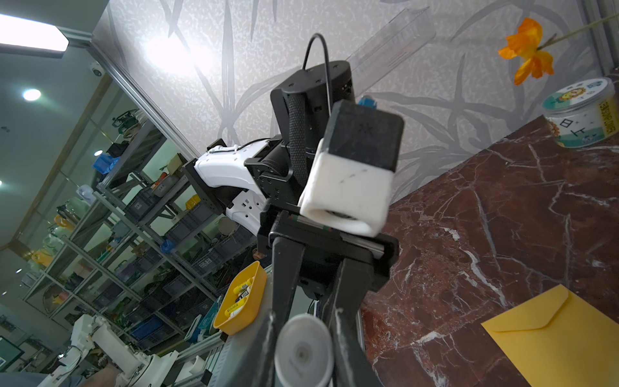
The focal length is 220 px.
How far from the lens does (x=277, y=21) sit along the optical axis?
1.936 ft

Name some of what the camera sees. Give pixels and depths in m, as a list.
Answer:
- yellow envelope [552, 338]: 0.260 m
- white cap [303, 352]: 0.076 m

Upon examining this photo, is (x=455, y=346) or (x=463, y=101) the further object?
(x=463, y=101)

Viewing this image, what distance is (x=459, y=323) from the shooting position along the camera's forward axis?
0.334 meters

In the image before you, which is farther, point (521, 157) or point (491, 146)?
point (491, 146)

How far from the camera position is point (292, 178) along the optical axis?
23.3cm

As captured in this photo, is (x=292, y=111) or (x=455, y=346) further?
(x=455, y=346)

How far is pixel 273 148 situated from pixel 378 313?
1.219 feet

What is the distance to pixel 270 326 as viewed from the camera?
8.2 cm

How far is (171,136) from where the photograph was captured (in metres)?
0.744

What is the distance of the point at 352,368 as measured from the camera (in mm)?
65

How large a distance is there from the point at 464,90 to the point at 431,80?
9.2 centimetres

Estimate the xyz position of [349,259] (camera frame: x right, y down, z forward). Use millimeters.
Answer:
(30, 38, 136)

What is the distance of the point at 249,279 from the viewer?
2.839 feet

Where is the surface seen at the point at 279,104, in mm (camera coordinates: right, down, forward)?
(-20, -75, 195)

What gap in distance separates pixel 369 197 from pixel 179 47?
80.5 cm

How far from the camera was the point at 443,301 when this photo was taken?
0.373 m

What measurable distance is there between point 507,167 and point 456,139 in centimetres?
17.6
